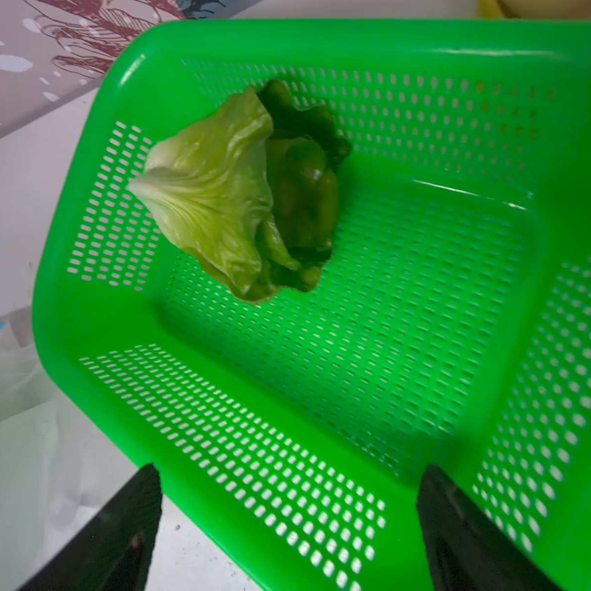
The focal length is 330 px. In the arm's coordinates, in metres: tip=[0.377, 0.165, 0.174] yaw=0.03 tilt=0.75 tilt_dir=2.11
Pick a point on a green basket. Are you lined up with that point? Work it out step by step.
Green basket: pixel (493, 341)
Spot straight below the gripper: (381, 407)
Offset right in the picture ≈ 0.072 m
Offset up in the picture ≈ 0.043 m
Picture right, in the arm's axes = (cos(yaw), sin(yaw)) = (cos(0.03), sin(0.03)) = (1.000, 0.030)
Picture up, in the arm's axes = (-sin(yaw), cos(yaw)) = (-0.030, 1.000)
Move = offset right · picture right + offset up · picture up = 0.072 · (1.000, 0.030) + 0.043 · (-0.030, 1.000) = (0.071, 0.045) m
Goal = tip + move = (0.377, 0.165) + (0.071, 0.045) = (0.448, 0.210) m
Length of the move = √(0.071² + 0.045²) = 0.084 m
Lined up (within 0.02 m)? 0.084 ≥ 0.02, so no
